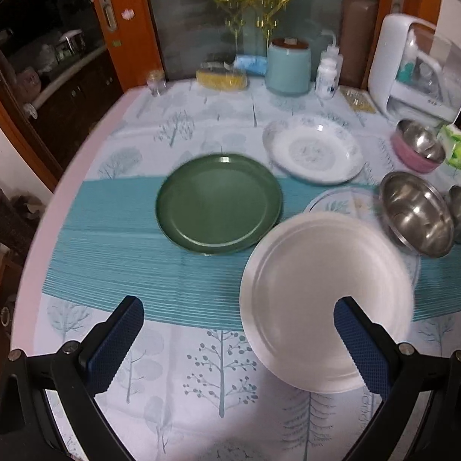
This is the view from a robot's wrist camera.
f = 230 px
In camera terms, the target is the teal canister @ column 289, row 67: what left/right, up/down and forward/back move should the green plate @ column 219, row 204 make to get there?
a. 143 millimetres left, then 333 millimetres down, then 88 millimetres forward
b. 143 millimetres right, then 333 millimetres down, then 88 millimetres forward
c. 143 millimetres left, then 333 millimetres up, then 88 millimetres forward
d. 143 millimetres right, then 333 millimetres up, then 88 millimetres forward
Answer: d.
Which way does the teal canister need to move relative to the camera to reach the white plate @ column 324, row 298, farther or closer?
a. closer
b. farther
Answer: a.
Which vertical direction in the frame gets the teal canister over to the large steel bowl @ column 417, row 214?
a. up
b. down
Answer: b.
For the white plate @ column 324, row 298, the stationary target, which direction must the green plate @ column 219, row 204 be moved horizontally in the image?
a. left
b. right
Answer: b.
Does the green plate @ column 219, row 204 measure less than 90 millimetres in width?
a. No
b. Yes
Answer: a.
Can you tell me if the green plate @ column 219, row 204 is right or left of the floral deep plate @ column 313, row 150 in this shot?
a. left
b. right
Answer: a.
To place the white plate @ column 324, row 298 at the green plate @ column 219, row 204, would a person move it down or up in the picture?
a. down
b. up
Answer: b.
